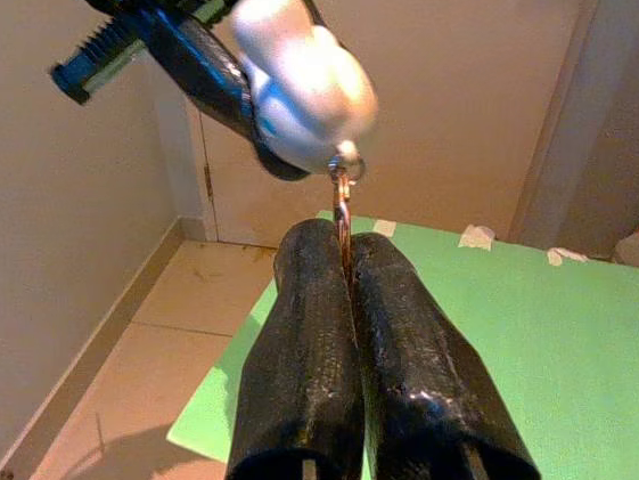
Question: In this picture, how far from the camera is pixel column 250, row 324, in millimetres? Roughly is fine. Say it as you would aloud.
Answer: Four hundred ninety-nine millimetres

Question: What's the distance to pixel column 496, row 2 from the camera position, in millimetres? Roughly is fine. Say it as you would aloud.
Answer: Eight hundred sixty-two millimetres

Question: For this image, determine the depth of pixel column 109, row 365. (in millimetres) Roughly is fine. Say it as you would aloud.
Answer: One thousand nine millimetres

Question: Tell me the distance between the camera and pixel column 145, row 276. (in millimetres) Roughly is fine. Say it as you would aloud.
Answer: One thousand one hundred seventy-six millimetres

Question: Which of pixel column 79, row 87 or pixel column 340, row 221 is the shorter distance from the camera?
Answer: Pixel column 340, row 221

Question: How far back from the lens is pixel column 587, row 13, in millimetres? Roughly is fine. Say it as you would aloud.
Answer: Eight hundred forty-three millimetres

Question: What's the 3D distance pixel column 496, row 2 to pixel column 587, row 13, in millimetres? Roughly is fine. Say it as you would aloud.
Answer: One hundred sixty-two millimetres

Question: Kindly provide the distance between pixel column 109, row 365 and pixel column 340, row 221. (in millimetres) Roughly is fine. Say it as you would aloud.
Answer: One thousand sixty-three millimetres

